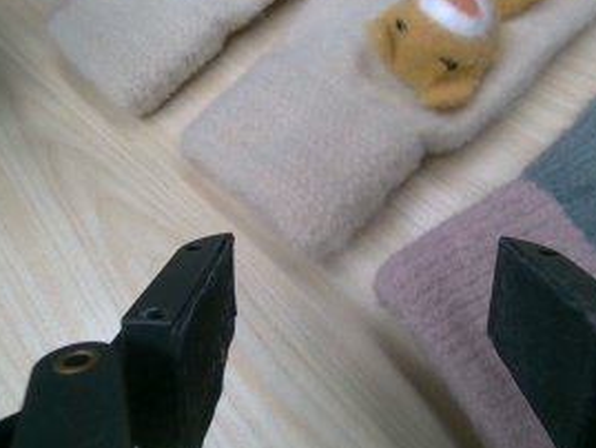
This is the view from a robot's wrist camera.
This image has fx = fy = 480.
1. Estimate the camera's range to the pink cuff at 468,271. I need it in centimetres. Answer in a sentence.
From where the picture was taken, the pink cuff at 468,271 is about 12 centimetres away.
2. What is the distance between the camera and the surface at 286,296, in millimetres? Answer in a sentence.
The range from the camera to the surface at 286,296 is 150 millimetres.
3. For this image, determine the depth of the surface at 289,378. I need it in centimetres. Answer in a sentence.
The distance from the camera to the surface at 289,378 is 14 centimetres.
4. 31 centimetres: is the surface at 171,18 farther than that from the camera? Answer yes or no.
no
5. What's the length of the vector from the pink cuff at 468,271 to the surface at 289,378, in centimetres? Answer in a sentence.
From the pink cuff at 468,271 to the surface at 289,378 it is 6 centimetres.
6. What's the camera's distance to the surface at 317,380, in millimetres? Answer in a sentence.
From where the picture was taken, the surface at 317,380 is about 137 millimetres away.
